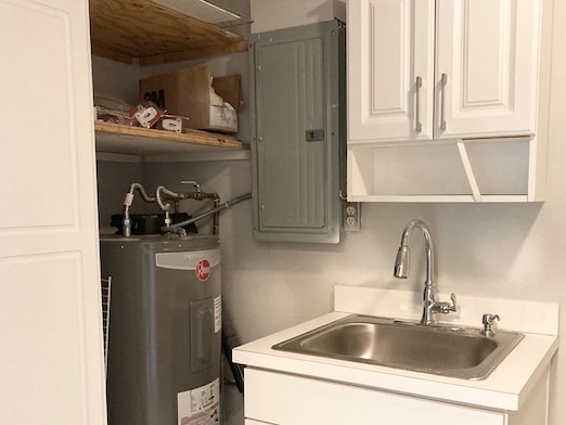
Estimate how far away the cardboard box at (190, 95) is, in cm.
205.5
